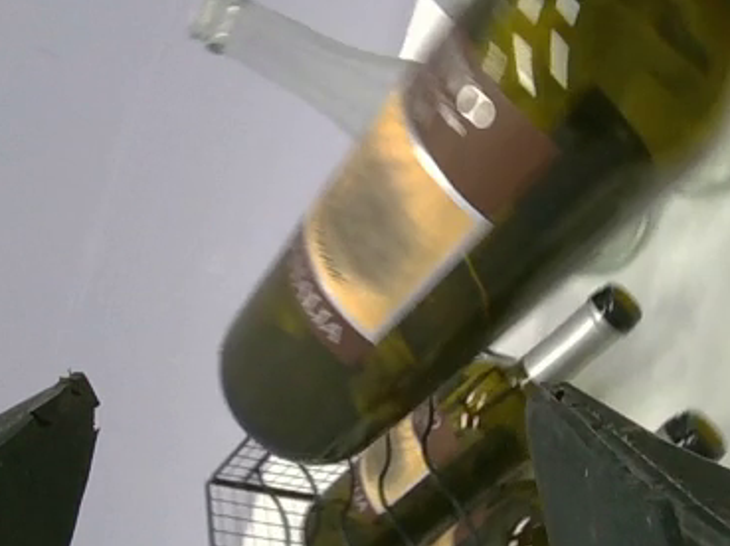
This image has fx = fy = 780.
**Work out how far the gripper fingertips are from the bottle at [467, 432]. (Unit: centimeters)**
It's 33.1 centimeters.

